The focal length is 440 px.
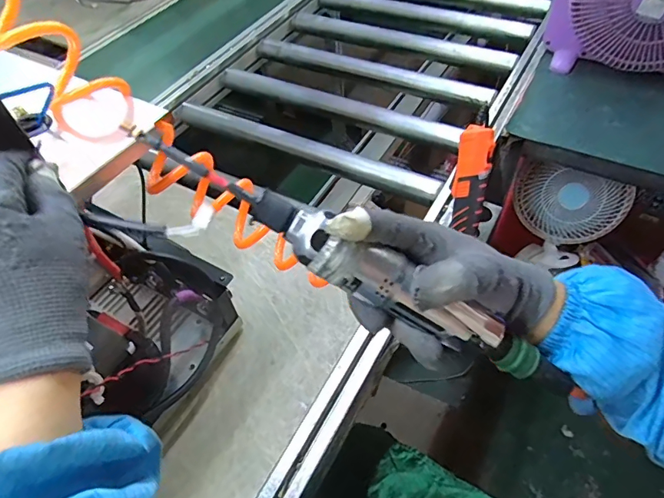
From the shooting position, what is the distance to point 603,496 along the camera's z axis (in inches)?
41.55

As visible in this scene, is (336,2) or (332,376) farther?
(336,2)

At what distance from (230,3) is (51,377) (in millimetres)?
1419

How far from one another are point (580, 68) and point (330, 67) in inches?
20.55

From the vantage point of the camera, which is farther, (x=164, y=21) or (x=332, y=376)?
(x=164, y=21)

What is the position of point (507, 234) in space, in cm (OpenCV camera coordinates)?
(41.3, -3.3, 103.1)

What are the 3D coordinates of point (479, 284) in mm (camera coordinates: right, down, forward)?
(86, 21, 256)

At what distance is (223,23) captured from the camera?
53.89 inches

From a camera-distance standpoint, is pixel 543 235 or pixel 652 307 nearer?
pixel 652 307

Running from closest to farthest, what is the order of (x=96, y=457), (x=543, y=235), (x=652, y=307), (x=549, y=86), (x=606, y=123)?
(x=96, y=457), (x=652, y=307), (x=606, y=123), (x=549, y=86), (x=543, y=235)

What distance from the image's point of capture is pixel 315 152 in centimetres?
82.5

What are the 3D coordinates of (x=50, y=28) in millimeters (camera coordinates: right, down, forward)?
(-212, -166, 330)

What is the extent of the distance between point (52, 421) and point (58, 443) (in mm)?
23

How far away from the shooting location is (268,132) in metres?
0.859

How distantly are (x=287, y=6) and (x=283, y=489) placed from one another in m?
1.146

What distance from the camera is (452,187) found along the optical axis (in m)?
0.649

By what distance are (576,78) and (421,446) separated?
35.40 inches

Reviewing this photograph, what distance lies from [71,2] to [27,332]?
4.816 ft

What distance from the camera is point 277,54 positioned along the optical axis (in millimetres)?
1072

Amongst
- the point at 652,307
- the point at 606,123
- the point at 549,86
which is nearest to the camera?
the point at 652,307

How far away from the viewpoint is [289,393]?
1.750 feet

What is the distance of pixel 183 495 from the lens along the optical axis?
1.557 feet

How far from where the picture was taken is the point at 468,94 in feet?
2.962
